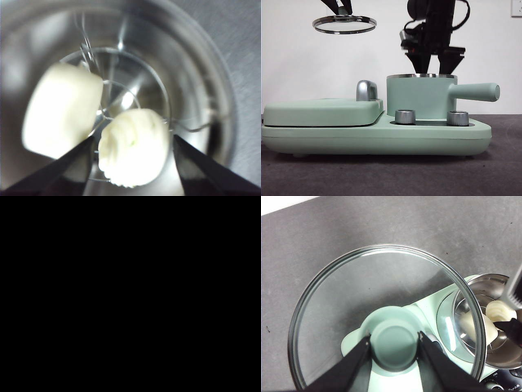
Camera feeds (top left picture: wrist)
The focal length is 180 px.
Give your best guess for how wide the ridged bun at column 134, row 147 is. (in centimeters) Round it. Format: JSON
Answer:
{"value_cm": 5}
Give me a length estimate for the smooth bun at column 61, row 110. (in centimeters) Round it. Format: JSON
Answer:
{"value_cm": 6}
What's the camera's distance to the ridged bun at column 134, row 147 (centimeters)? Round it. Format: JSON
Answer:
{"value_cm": 12}
